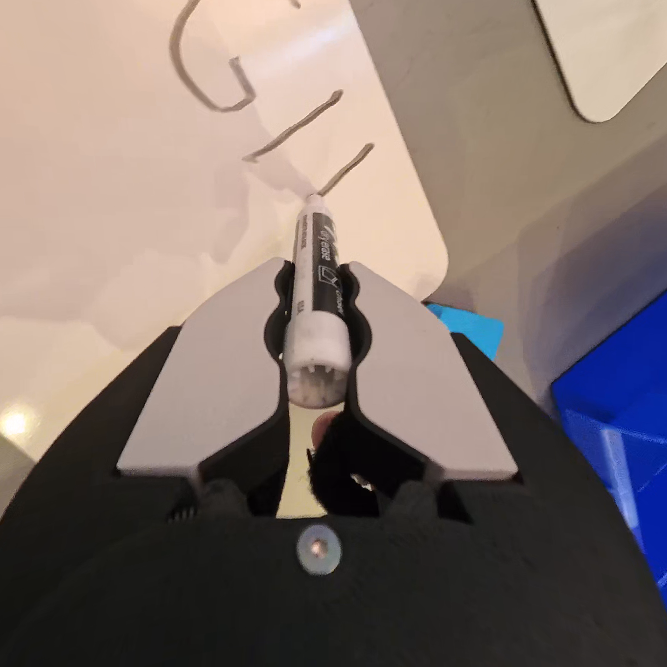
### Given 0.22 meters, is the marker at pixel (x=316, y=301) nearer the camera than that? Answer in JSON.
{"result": true}

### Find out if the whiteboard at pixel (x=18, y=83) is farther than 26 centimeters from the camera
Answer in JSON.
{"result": false}

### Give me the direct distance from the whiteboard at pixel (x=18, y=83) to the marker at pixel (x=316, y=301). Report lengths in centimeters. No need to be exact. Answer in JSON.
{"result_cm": 14}

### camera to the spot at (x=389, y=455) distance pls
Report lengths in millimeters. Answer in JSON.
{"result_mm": 72}

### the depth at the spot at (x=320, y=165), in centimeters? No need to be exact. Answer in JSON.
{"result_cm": 18}

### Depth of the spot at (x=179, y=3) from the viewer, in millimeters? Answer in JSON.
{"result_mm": 133}

